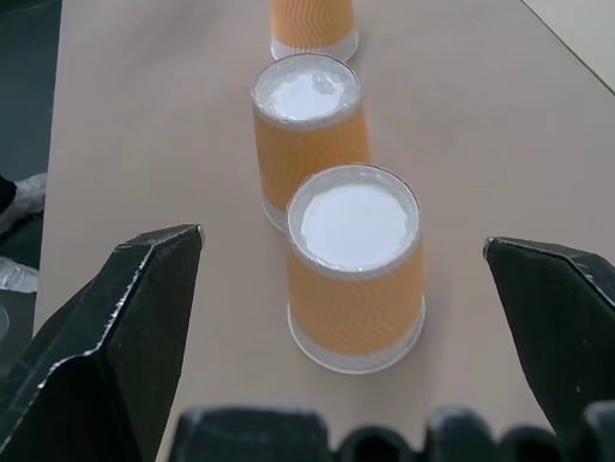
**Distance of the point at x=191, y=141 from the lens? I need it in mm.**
328 mm

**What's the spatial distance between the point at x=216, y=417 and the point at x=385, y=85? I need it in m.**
0.326 m

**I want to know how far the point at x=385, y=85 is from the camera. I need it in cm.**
34.5 cm

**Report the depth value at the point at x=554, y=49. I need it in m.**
0.354 m

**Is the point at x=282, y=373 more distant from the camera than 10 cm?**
yep

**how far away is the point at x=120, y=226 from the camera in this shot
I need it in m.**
0.292 m

